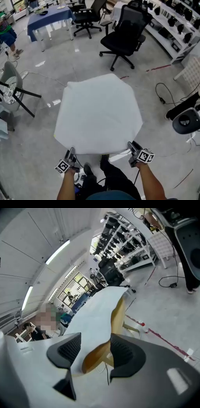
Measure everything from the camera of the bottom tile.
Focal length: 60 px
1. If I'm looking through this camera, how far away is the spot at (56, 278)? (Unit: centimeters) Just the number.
306.6
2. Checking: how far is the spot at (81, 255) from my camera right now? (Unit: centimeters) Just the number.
305.8
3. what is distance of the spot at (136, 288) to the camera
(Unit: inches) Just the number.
50.6
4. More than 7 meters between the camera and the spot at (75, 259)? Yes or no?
no
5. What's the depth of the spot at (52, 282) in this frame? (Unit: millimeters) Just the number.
2969
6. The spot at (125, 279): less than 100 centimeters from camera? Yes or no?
no
